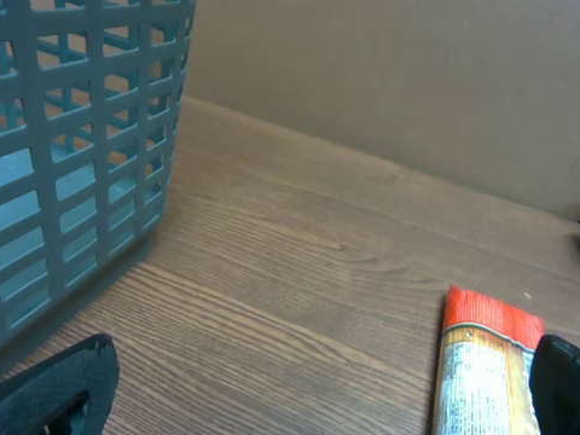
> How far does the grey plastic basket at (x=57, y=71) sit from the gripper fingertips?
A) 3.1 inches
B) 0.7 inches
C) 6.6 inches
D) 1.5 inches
C
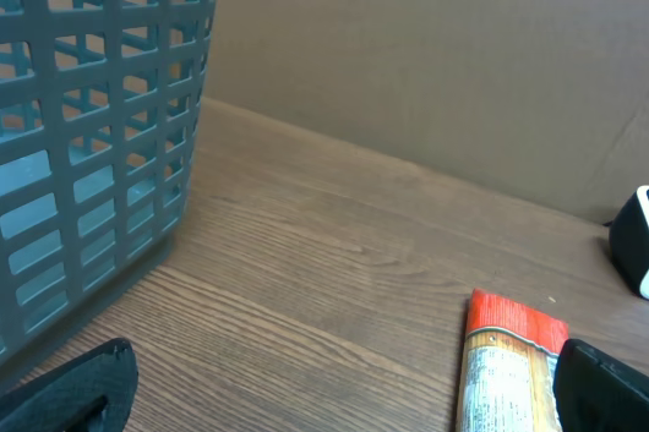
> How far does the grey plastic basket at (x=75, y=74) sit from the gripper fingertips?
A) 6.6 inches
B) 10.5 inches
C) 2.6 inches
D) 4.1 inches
A
